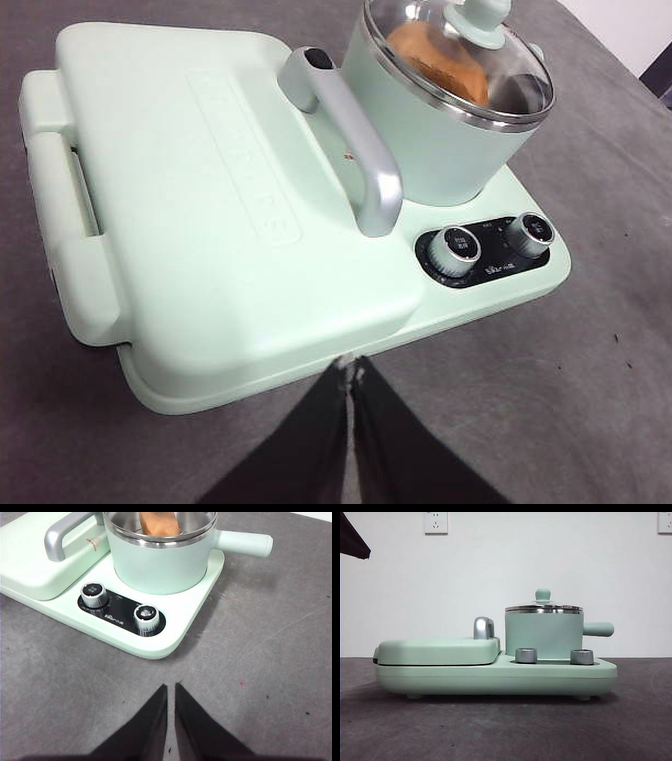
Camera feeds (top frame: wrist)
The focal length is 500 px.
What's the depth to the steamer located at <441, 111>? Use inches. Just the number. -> 12.9
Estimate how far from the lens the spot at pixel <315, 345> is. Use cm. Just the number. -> 26.1
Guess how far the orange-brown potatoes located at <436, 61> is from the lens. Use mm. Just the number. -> 362
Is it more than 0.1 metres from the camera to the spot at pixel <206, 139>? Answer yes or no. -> yes
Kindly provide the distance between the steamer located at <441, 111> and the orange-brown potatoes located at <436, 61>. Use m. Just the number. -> 0.058
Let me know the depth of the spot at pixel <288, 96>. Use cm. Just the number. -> 35.2
